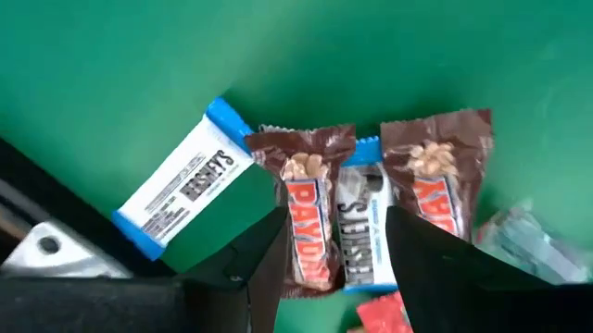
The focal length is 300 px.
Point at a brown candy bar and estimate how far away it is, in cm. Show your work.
Pixel: (437, 146)
Endpoints: (392, 180), (483, 174)
Size in the image = sqrt((483 - 392)^2 + (180 - 174)^2) = 91 px
Actual size ≈ 3.7 cm
Depth = focal length * actual size / size in the image = 300 * 3.7 / 91 = 12.2 cm
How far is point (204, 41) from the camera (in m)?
0.13
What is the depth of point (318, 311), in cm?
18.5
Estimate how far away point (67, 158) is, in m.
0.15
